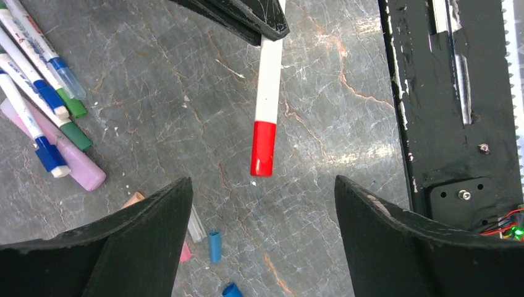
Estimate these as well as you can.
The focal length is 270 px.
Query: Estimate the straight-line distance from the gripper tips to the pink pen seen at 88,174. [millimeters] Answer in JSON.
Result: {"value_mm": 202}
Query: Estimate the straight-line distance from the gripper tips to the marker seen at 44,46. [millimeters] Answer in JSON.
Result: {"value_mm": 257}
